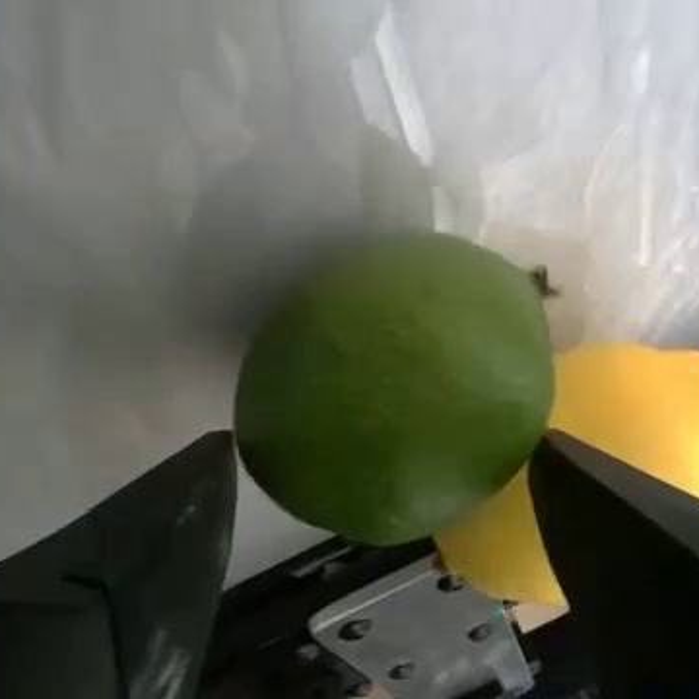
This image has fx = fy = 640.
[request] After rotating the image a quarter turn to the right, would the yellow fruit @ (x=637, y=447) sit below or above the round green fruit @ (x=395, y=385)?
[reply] Below.
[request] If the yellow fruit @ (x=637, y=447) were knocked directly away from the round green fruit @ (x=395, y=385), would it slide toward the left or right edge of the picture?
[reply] Right.
